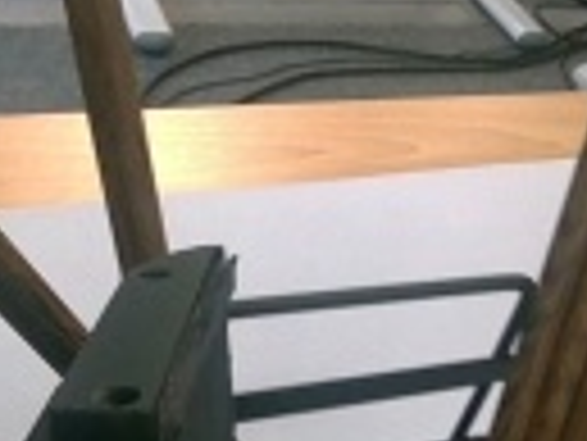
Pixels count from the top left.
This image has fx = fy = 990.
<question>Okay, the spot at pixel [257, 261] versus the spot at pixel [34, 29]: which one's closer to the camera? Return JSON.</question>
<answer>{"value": "spot at pixel [257, 261]"}</answer>
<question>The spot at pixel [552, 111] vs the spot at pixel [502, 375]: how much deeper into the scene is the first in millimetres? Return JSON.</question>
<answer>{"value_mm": 373}</answer>
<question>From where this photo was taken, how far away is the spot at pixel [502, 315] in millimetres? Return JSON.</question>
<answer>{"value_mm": 378}</answer>
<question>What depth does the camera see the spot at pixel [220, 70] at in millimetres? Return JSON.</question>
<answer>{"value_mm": 1702}</answer>
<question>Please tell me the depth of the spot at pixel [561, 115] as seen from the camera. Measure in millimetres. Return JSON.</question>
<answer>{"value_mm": 540}</answer>
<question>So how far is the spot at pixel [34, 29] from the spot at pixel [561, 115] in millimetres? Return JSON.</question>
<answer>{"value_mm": 1296}</answer>
